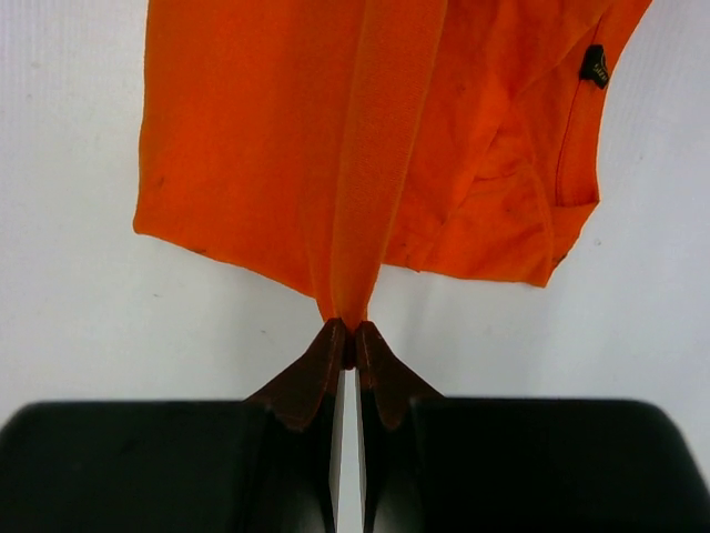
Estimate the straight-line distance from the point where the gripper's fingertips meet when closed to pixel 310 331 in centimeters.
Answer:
13.2

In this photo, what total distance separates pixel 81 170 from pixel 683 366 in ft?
1.301

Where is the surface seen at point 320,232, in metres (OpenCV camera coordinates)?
(-0.016, -0.016, 0.225)

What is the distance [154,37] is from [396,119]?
0.141 m

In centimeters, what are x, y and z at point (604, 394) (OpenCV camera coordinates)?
(17.1, 8.8, 29.3)

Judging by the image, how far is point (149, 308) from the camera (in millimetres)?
270

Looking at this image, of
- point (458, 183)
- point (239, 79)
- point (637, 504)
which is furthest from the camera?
point (458, 183)

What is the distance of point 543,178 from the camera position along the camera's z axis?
0.799ft

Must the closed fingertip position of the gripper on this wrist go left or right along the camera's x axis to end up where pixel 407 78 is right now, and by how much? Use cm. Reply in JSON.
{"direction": "right", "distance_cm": 2.0}

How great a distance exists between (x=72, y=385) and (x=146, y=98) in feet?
0.629

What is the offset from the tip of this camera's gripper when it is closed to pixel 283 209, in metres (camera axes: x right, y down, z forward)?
(-0.037, -0.051, 0.093)

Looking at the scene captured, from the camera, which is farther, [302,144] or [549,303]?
[549,303]

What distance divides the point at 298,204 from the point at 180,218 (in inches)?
2.72

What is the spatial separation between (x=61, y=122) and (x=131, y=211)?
0.194 feet

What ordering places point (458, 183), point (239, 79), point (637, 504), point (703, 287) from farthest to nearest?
point (703, 287) → point (458, 183) → point (239, 79) → point (637, 504)

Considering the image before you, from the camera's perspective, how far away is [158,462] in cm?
3.1

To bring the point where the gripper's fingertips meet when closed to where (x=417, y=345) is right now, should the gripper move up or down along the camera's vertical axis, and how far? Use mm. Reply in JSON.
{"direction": "down", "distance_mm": 31}

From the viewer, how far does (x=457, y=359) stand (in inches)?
11.18

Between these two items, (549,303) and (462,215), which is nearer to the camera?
(462,215)

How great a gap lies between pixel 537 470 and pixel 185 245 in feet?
0.820

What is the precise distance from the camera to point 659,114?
24.5cm

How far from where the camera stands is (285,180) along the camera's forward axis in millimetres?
236

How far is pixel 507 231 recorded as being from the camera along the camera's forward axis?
9.96 inches

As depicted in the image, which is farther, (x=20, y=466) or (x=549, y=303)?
(x=549, y=303)

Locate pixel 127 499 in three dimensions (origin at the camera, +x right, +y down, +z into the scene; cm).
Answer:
(-1.5, 1.6, 2.9)

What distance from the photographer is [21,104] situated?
236 millimetres

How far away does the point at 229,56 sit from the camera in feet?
0.705
